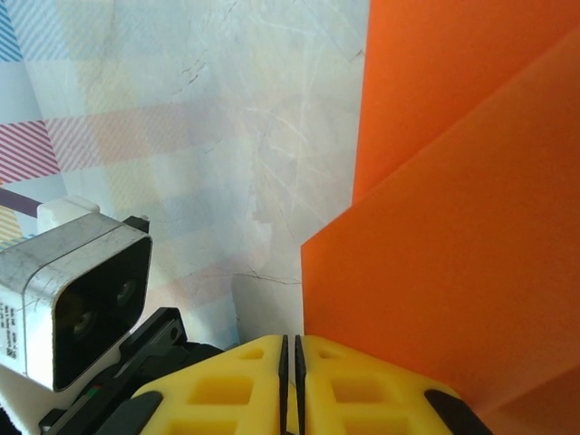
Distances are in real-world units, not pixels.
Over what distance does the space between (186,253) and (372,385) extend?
0.497ft

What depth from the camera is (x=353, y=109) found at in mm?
82

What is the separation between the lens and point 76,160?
397 millimetres

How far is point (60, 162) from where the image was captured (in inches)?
20.29

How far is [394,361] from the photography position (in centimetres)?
6.9

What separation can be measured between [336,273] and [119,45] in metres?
0.181

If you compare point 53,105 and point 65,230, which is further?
point 53,105

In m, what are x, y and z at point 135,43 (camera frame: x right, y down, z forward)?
(-0.072, -0.084, 0.169)

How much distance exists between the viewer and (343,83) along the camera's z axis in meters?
0.081

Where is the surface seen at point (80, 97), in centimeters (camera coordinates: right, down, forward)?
(-17.1, -10.1, 29.3)

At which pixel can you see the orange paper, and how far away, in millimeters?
[453, 299], 57 millimeters

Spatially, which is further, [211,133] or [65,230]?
[211,133]

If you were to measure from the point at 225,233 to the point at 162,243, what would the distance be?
0.312ft

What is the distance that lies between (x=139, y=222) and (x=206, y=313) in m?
0.084

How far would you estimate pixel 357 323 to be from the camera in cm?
7.5

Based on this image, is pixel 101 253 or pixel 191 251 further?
pixel 191 251

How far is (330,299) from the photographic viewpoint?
7.9 centimetres

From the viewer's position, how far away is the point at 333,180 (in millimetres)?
93

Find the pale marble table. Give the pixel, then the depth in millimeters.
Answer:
(273, 136), 108 millimeters
